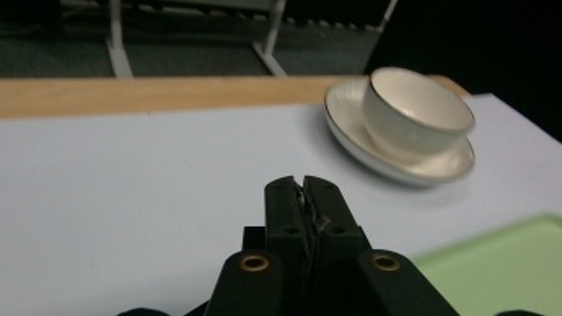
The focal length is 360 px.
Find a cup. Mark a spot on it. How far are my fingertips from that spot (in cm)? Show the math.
Where the fingertips would meet: at (295, 219), depth ≈ 11.4 cm
Cup: at (427, 105), depth ≈ 40.2 cm
Forward = object depth − fingertip depth = 40.2 − 11.4 = 28.8 cm
Right of the fingertips ≈ 17.5 cm
Down from the fingertips ≈ -11.1 cm
Straight-line distance = √(forward² + right² + down²) = √(28.8² + 17.5² + (-11.1)²) = 35.5 cm
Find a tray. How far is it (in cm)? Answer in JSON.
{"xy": [533, 266], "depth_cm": 33.8}
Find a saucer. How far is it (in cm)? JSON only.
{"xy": [439, 168], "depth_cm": 38.0}
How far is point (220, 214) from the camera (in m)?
0.288
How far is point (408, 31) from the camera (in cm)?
140.8
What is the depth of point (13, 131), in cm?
29.5
